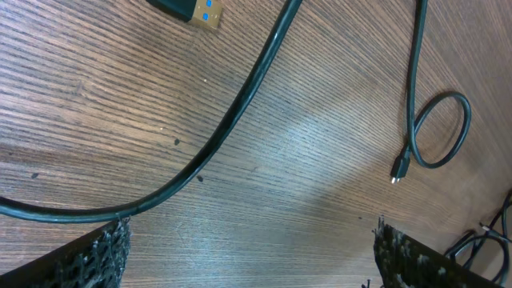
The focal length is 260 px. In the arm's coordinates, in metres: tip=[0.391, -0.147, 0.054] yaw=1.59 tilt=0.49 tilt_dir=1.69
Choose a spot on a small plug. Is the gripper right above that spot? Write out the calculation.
Small plug: at (401, 166)
Going straight down, the gripper lands at: (200, 162)
Error right in the image: about 0.190 m
Error up in the image: about -0.048 m
Image right, in the arm's axes = (cos(yaw), sin(yaw)) = (cos(1.59), sin(1.59)) = (-0.019, 1.000)
Image up, in the arm's axes = (-sin(yaw), cos(yaw)) = (-1.000, -0.019)
Move = error right * image right + error up * image up = 0.190 * (-0.019, 1.000) + (-0.048) * (-1.000, -0.019) = (0.044, 0.191) m
Goal = tip + move = (0.391, -0.147) + (0.044, 0.191) = (0.435, 0.044) m
Length of the move = sqrt(0.044^2 + 0.191^2) = 0.196 m
Lined up (within 0.02 m)? 0.196 >= 0.02, so no
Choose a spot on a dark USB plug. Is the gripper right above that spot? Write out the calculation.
Dark USB plug: at (200, 12)
Going straight down, the gripper lands at: (200, 162)
Error right in the image: about 0.003 m
Error up in the image: about 0.077 m
Image right, in the arm's axes = (cos(yaw), sin(yaw)) = (cos(1.59), sin(1.59)) = (-0.019, 1.000)
Image up, in the arm's axes = (-sin(yaw), cos(yaw)) = (-1.000, -0.019)
Move = error right * image right + error up * image up = 0.003 * (-0.019, 1.000) + 0.077 * (-1.000, -0.019) = (-0.077, 0.002) m
Goal = tip + move = (0.391, -0.147) + (-0.077, 0.002) = (0.314, -0.145) m
Length of the move = sqrt((-0.077)^2 + 0.002^2) = 0.077 m
Lined up (within 0.02 m)? 0.077 >= 0.02, so no
